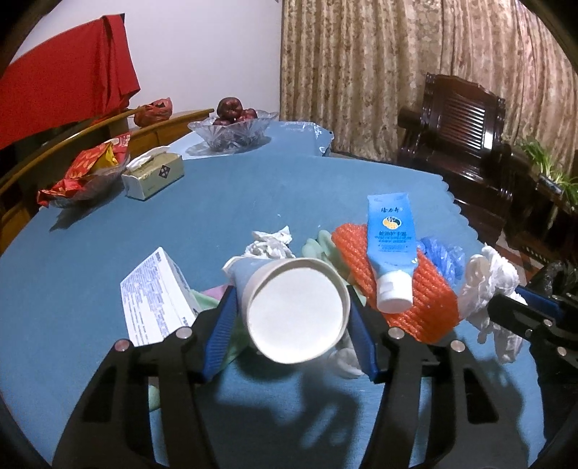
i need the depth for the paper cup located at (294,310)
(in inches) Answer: The paper cup located at (294,310) sits about 3.9 in away.
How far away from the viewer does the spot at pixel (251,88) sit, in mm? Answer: Roughly 1829 mm.
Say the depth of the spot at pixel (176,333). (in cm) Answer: That's 7.2 cm.
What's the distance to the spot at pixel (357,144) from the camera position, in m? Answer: Looks like 2.028 m.
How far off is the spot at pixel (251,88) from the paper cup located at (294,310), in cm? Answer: It comes to 233.0 cm.
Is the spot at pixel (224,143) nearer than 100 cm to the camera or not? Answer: Yes.
